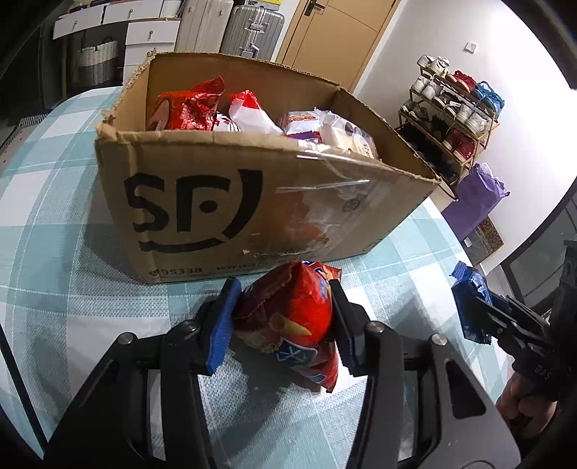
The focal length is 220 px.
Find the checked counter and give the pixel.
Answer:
(54, 224)

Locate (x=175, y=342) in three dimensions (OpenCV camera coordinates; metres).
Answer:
(-0.039, 0.041, 0.066)

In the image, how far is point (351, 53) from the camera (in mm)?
2300

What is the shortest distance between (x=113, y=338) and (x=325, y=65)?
331.3cm

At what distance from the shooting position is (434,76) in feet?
4.697

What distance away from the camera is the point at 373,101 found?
263.0 cm

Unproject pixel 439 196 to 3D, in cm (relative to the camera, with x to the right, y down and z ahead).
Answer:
(118.6, -24.3, 138.2)

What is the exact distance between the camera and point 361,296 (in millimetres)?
203

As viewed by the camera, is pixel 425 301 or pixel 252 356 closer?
pixel 252 356

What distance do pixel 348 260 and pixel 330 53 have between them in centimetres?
317.4

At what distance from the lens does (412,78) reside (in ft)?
6.452

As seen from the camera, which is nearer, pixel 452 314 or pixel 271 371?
pixel 271 371

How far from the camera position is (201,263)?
0.451 ft

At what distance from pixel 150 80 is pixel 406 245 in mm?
378

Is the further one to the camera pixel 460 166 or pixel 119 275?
pixel 460 166

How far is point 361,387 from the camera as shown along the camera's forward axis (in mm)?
145

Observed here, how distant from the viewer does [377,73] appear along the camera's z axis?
8.036 ft

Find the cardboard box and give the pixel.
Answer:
(216, 202)

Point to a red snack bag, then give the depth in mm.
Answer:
[292,325], 89 mm

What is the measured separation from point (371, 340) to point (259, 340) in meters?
0.055
